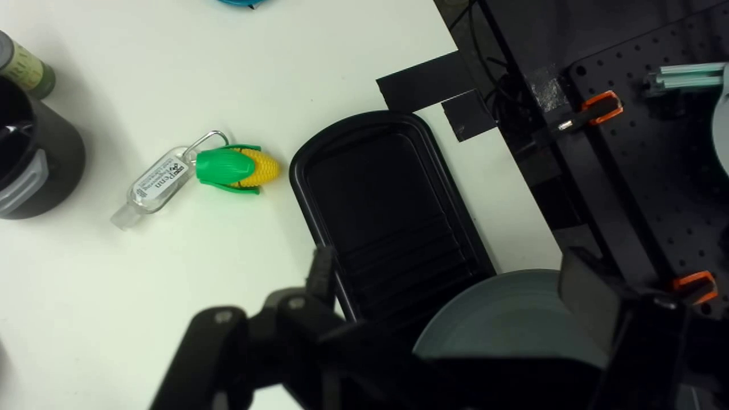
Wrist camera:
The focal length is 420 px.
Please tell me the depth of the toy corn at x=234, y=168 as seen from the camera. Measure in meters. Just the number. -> 0.386
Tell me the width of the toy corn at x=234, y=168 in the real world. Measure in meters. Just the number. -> 0.047
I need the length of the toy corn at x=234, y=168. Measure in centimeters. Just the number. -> 7.5
